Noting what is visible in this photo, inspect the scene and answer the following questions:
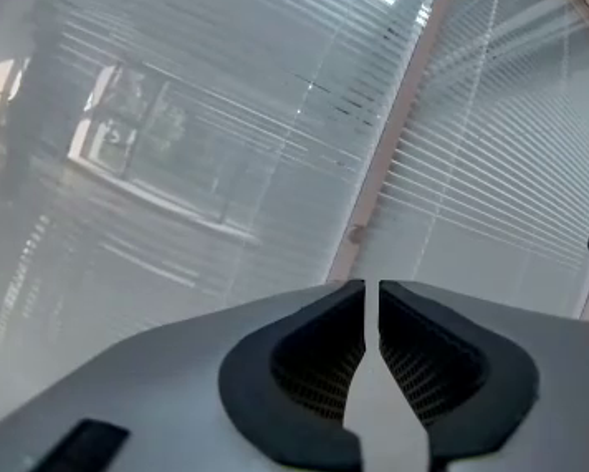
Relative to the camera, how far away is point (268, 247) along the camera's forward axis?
44.2 centimetres

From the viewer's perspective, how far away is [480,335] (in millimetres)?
64

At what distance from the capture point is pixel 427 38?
1.111ft

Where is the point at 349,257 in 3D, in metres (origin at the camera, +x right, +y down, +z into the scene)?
(0.096, 0.040, 0.448)

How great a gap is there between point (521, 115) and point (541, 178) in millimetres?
201

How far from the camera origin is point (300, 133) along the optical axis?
0.395 meters

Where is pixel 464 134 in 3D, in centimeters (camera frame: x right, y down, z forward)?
(36.1, -20.6, 42.2)

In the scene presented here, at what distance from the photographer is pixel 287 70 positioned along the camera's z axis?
36.6 cm

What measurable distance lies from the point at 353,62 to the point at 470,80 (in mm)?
296

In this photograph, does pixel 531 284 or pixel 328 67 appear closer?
pixel 328 67

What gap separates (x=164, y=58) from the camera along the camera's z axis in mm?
354

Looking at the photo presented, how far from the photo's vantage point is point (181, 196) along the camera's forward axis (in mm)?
414

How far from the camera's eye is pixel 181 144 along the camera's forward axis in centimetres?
39.3

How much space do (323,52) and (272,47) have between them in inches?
3.57

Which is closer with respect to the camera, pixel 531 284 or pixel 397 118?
pixel 397 118

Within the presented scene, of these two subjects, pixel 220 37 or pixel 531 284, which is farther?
pixel 531 284

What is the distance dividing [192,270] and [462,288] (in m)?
0.564

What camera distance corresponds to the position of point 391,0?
324 millimetres

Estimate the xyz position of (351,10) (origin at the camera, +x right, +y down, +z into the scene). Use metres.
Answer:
(0.079, -0.411, 0.333)

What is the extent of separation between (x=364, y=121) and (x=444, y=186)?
227 mm

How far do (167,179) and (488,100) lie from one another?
688 mm
